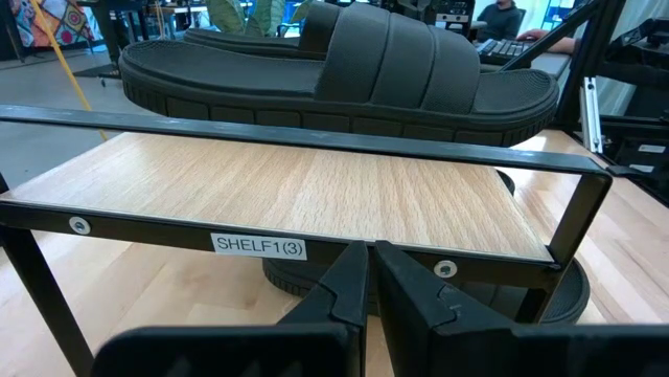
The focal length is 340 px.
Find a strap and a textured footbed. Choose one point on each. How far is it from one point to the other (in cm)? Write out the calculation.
Strap: pixel (408, 67), depth ≈ 17.1 cm
Textured footbed: pixel (193, 82), depth ≈ 17.4 cm
Difference across the image ≈ 11.0 cm
Depth difference = 17.4 − 17.1 = 0.3 cm
Straight-line distance = √(difference across the image² + depth difference²) = √(11.0² + 0.3²) = 11.0 cm
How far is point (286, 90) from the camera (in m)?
0.171
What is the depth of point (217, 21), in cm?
52.1
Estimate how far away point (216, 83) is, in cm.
17.5
